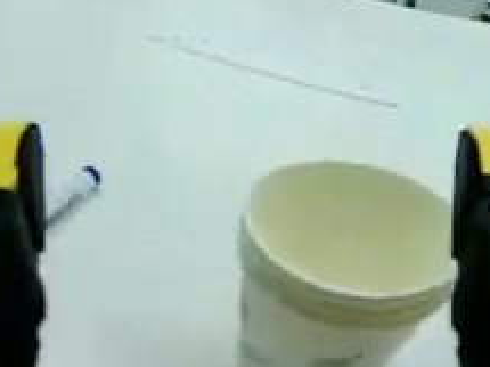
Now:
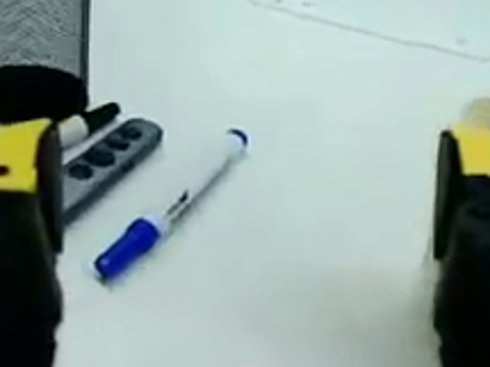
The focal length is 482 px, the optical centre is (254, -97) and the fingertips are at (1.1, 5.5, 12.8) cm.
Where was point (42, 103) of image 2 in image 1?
out of view
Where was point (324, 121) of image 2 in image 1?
[193, 163]
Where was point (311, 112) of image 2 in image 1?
[181, 153]
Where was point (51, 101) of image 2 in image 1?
out of view
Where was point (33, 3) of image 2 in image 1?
out of view
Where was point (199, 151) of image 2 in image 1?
[59, 185]
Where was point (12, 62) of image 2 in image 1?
out of view
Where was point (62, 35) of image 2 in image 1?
out of view
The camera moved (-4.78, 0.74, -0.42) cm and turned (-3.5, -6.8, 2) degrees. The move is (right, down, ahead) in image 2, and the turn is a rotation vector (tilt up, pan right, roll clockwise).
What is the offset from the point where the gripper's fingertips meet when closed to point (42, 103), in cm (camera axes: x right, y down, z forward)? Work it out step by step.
Match in image 1: out of view, so can't triangulate
Depth by eye ≈ 24.5 cm
Right of the camera ≈ -12.5 cm
Down from the camera ≈ 11.7 cm
From the fingertips = (right, down, depth) − fingertips = (-12.5, 11.7, 24.5) − (1.1, 5.5, 12.8) = (-13.6, 6.2, 11.7) cm
Would closing now pinch that exact spot? no
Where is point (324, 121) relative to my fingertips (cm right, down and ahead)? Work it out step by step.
Match in image 1: (193, 163)
Lens distortion: too large to triangulate
Depth by eye ≈ 31.5 cm
Right of the camera ≈ 5.0 cm
Down from the camera ≈ 15.5 cm
From the fingertips = (right, down, depth) − fingertips = (5.0, 15.5, 31.5) − (1.1, 5.5, 12.8) = (3.9, 10.0, 18.7) cm
Would closing now pinch that exact spot? no
